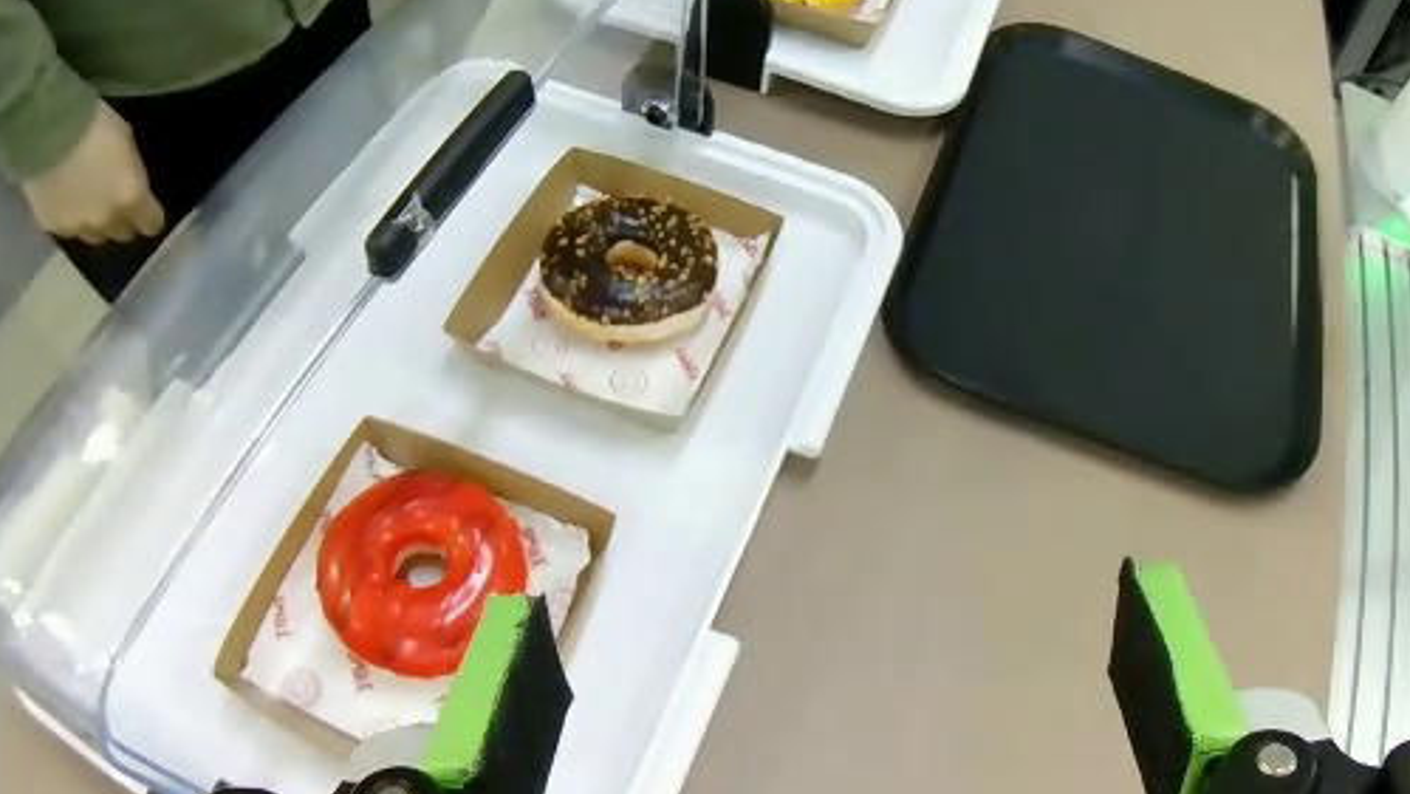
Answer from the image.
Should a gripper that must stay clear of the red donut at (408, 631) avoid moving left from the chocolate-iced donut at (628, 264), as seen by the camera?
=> Yes
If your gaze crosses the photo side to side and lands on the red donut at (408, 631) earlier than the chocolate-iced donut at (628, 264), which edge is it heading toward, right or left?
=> Right
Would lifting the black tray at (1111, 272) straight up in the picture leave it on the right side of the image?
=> Yes
